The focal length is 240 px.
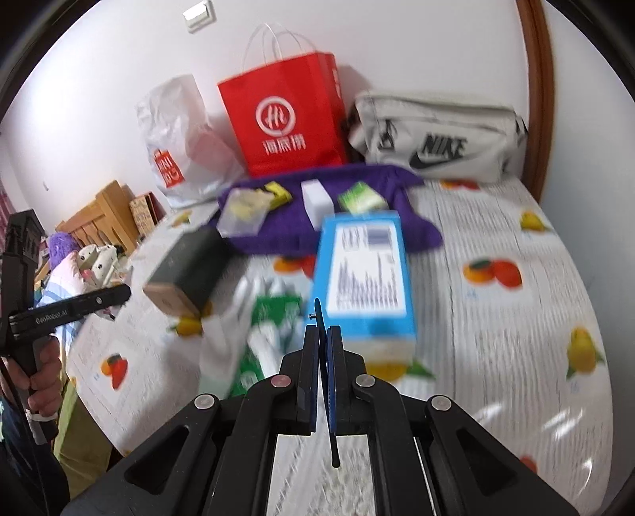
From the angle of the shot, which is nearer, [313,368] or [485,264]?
[313,368]

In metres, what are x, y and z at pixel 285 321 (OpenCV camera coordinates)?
(-0.038, 0.052, 0.243)

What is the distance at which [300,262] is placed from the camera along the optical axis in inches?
12.90

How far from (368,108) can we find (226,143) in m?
0.38

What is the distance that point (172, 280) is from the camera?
26.0 cm

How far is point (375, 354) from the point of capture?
0.20 m

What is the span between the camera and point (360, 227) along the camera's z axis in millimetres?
258

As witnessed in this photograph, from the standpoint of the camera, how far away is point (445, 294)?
245 millimetres

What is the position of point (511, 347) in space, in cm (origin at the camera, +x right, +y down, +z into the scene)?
(18.8, 7.7, 18.0)

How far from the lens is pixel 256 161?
509mm

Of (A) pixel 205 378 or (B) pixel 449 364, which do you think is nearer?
(B) pixel 449 364

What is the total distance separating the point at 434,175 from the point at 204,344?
0.46 metres

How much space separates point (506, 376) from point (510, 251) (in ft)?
0.60

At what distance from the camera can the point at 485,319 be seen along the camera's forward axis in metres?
0.21

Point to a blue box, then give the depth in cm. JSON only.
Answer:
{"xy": [363, 278], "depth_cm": 21.1}

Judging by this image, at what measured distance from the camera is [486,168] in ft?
1.20

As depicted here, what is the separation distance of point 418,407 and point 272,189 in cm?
44.0

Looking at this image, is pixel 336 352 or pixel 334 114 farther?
pixel 334 114
